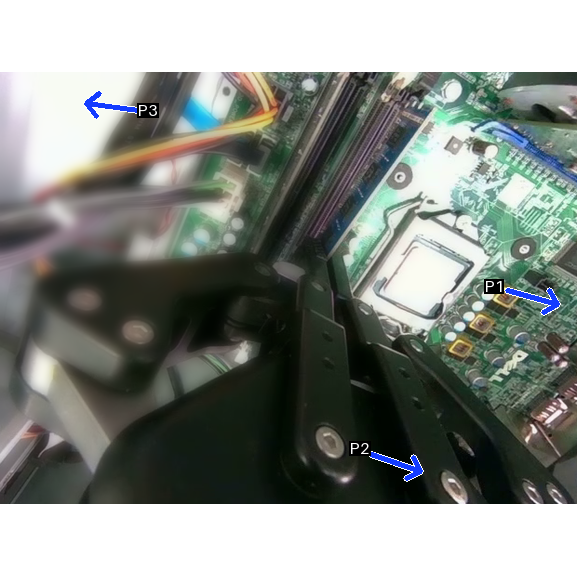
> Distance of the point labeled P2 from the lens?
The depth at the point labeled P2 is 6.8 centimetres.
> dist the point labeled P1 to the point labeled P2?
The Euclidean distance from the point labeled P1 to the point labeled P2 measures 17.7 centimetres.
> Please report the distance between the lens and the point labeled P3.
The distance from the camera to the point labeled P3 comes out to 17.3 centimetres.
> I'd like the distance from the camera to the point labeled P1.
The z-distance from the camera to the point labeled P1 is 19.6 centimetres.
